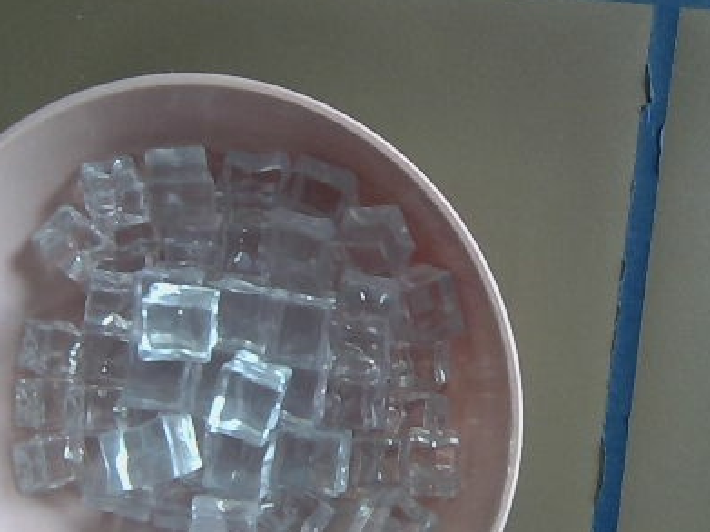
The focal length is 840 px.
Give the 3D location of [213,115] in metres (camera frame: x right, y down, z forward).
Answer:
(-0.046, -0.049, 0.281)

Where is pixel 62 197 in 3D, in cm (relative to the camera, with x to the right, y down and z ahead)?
(-10.3, -2.4, 30.9)

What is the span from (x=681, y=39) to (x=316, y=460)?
0.214 m

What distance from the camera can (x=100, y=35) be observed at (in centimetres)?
36.3

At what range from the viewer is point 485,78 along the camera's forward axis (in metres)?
0.336

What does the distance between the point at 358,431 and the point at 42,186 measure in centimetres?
13.8

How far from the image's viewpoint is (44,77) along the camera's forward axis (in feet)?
1.209

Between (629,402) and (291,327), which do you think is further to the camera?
(629,402)

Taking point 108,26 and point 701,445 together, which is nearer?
point 701,445

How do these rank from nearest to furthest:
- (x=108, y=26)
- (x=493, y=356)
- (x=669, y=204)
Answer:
1. (x=493, y=356)
2. (x=669, y=204)
3. (x=108, y=26)

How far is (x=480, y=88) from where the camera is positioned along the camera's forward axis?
33.6 centimetres

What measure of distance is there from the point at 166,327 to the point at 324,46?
14.0cm

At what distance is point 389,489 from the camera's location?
29.8 cm

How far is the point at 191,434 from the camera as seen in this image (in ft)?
0.984

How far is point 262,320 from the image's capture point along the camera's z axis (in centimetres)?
29.5

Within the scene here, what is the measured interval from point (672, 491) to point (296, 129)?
8.12 inches

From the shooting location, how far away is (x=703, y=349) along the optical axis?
325 millimetres

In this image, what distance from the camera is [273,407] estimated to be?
28.0cm

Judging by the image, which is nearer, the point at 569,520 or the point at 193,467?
the point at 193,467

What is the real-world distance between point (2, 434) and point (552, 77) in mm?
249

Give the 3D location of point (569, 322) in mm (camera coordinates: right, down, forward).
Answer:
(87, 23, 333)

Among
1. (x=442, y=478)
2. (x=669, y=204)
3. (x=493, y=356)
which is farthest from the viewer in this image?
(x=669, y=204)

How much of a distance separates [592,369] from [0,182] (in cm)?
22.6
